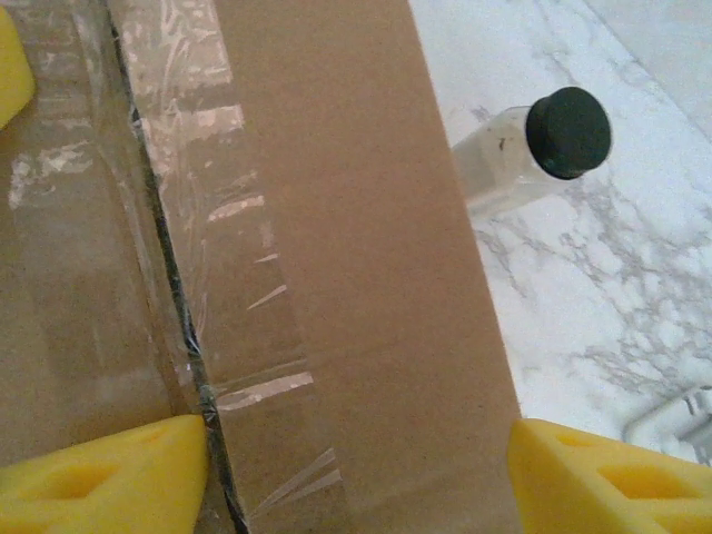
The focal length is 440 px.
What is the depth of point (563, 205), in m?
0.340
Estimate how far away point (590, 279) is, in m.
0.341
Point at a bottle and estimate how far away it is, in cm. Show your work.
Location: (523, 158)
Edges: (516, 107), (549, 193)
Size in pixels = sqrt((549 - 516)^2 + (193 - 107)^2) = 92 px
True size ≈ 4.8 cm
Distance from the camera = focal length * true size / size in pixels = 440 * 4.8 / 92 = 23.0 cm
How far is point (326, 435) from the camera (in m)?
0.084
